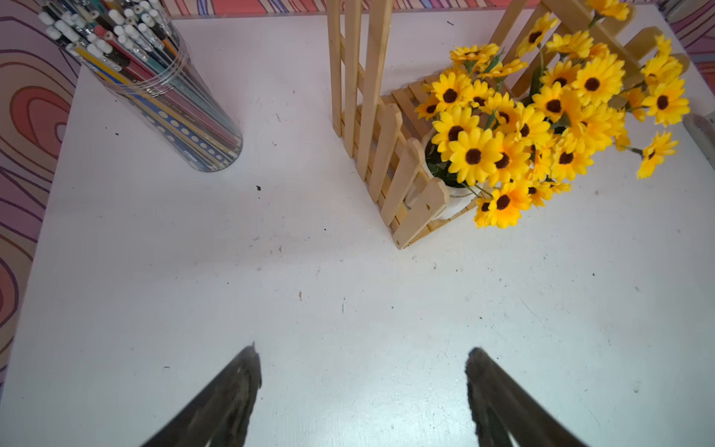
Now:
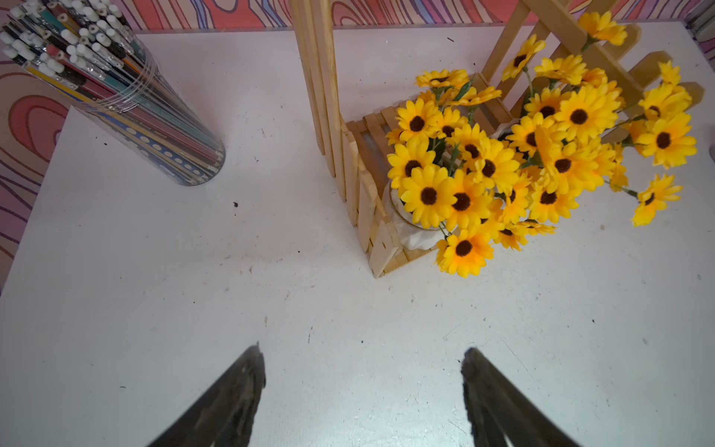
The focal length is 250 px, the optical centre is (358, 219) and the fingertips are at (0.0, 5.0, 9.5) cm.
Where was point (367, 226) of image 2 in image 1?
[399, 196]
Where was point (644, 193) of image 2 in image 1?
[649, 148]
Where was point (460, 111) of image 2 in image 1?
[488, 83]
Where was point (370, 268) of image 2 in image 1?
[394, 240]
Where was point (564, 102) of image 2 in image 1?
[580, 71]
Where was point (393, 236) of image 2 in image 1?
[442, 195]
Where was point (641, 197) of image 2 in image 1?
[646, 151]
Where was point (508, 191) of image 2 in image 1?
[541, 149]
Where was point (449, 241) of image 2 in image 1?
[493, 195]
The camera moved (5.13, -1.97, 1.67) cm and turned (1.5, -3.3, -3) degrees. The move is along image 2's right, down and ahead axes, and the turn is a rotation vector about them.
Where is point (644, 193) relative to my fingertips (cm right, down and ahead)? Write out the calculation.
In image 1: (649, 148)
Lens distortion: small
Without the rotation = (649, 148) rotated by (-1.5, 3.3, 3) degrees = (687, 167)
Parallax in x = 687 − 644 = 43 px
Pixels from centre = 687 − 358 = 329 px
Depth = (focal length × move right − pixels from centre × move ahead) ÷ parallax = (250 × 5.13 − 329 × 1.67) ÷ 43 = (1282.5 − 549.43) ÷ 43 = 733.07 ÷ 43 = 17.0 cm
Right of the camera ≈ 19.6 cm
Down from the camera ≈ -1.7 cm
Offset = (right, down, depth) − fingertips = (19.6, -1.7, 17.0) − (0.0, 5.0, 9.5) = (19.6, -6.7, 7.5) cm
Between the fingers? no
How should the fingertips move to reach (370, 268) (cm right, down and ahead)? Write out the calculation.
In image 1: (394, 240)
Lens distortion: small
Without the rotation = (394, 240) rotated by (-1.5, 3.3, 3) degrees = (408, 249)
Parallax in x = 408 − 370 = 38 px
Pixels from centre = 408 − 358 = 50 px
Depth = (focal length × move right − pixels from centre × move ahead) ÷ parallax = (250 × 5.13 − 50 × 1.67) ÷ 38 = (1282.5 − 83.5) ÷ 38 = 1199 ÷ 38 = 31.6 cm
Right of the camera ≈ 1.5 cm
Down from the camera ≈ 5.7 cm
Offset = (right, down, depth) − fingertips = (1.5, 5.7, 31.6) − (0.0, 5.0, 9.5) = (1.5, 0.7, 22.1) cm
Between the fingers? no
